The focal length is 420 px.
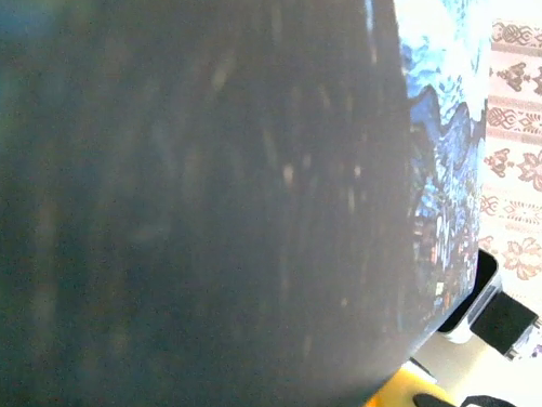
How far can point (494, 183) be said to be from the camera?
26.50 inches

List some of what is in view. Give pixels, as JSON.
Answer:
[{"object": "box", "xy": [179, 205]}]

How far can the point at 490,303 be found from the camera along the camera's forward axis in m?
0.18

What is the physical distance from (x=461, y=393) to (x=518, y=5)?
0.69 meters

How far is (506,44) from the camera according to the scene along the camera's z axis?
681mm

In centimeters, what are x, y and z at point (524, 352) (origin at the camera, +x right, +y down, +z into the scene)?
(11.1, 6.5, 18.8)

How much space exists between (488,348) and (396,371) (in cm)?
13.4

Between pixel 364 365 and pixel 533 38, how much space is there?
2.588 feet

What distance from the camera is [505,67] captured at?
680 mm

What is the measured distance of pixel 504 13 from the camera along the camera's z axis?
2.215 feet

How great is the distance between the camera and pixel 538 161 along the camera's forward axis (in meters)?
0.67

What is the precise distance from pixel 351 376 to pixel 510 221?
70.4 cm

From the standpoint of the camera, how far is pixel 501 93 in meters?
0.68

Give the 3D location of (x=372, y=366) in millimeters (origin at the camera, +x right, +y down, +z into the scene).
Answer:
(17, 27, 70)

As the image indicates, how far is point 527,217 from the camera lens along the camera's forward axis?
66.6cm
